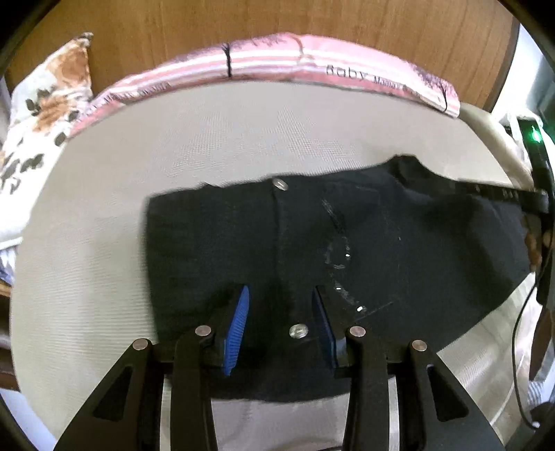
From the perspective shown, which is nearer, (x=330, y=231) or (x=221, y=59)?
(x=330, y=231)

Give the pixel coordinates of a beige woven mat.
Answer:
(242,138)

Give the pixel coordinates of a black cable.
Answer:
[513,342]

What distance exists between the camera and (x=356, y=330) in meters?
0.075

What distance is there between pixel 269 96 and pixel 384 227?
29.3 cm

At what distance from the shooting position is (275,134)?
0.877 feet

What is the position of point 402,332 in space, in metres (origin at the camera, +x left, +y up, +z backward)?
(-0.109, -0.086, -0.152)

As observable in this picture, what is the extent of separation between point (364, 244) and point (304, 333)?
0.092m

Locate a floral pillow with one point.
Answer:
(45, 103)

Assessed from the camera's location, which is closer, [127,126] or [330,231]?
[330,231]

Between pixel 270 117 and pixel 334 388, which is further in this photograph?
pixel 270 117

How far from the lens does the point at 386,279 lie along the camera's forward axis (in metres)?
0.170

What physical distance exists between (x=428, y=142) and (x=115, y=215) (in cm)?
53.2

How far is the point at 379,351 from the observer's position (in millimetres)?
62

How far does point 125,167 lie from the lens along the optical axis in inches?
9.08

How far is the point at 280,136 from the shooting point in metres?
0.266

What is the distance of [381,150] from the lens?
0.276m

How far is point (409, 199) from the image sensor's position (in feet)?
0.666

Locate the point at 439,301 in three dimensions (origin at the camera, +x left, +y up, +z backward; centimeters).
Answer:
(-16.3, -6.8, -16.4)

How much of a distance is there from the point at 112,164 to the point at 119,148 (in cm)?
3.6
